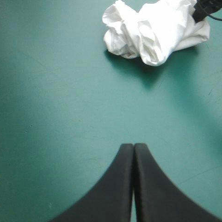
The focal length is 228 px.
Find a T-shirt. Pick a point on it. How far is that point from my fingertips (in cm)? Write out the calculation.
Where the fingertips would meet: pixel (136, 159), depth ≈ 12.0 cm
T-shirt: pixel (156, 32), depth ≈ 44.0 cm
Forward = object depth - fingertip depth = 44.0 - 12.0 = 32.0 cm
Right of the fingertips ≈ 4.3 cm
Down from the fingertips ≈ -16.0 cm
Straight-line distance = √(forward² + right² + down²) = √(32.0² + 4.3² + (-16.0)²) = 36.0 cm
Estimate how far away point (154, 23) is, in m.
0.451
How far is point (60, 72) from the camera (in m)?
0.489
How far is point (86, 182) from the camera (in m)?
0.390
